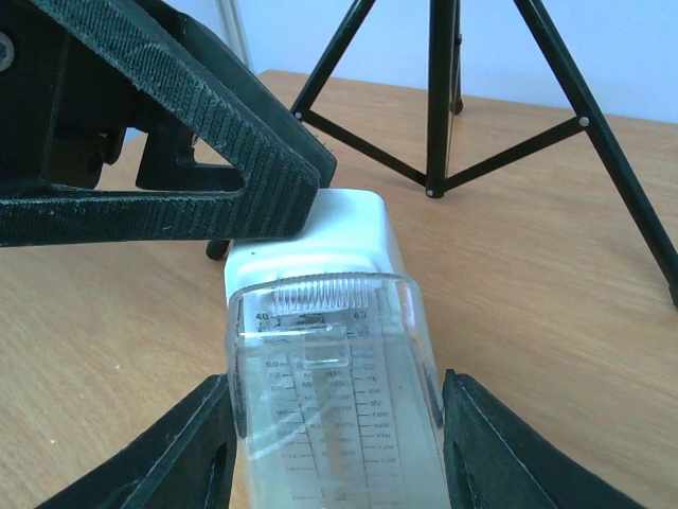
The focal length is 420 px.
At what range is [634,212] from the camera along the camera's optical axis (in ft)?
0.92

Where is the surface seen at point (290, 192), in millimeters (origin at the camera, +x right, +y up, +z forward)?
(-10, 13, 89)

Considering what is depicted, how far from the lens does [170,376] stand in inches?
12.10

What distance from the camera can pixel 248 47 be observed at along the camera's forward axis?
0.82m

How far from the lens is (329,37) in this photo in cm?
69.6

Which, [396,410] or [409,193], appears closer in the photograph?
[396,410]

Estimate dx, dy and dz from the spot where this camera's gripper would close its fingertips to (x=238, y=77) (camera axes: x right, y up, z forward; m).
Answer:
(-0.035, 0.096, 0.053)

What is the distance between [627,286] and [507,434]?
324mm

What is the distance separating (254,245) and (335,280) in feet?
0.07

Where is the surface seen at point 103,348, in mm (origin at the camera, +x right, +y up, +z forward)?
(-189, -79, 335)

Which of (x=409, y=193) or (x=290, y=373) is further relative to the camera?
(x=409, y=193)

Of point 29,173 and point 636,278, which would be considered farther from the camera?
point 636,278

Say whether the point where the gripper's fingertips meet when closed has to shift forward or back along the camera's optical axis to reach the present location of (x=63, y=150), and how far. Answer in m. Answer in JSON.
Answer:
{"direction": "forward", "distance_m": 0.030}

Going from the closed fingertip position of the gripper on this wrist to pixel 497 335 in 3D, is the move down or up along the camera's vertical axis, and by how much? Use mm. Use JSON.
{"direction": "down", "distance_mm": 27}

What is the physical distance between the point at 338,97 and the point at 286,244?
24.96 inches

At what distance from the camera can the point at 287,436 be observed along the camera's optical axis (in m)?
0.09

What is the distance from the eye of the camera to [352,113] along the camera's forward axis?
61.9 centimetres

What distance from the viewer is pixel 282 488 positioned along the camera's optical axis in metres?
0.09

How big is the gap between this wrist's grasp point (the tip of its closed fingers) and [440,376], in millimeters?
205

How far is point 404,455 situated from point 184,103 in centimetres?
8.7

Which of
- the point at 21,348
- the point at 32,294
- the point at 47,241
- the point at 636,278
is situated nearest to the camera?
the point at 47,241

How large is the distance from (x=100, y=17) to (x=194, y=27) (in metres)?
0.08

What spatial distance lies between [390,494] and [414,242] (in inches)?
12.09

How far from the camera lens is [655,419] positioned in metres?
0.24

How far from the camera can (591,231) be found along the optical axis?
0.37m

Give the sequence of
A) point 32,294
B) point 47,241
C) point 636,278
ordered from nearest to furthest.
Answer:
point 47,241, point 636,278, point 32,294

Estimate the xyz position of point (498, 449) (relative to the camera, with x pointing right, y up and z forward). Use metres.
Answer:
(0.025, -0.030, 0.063)
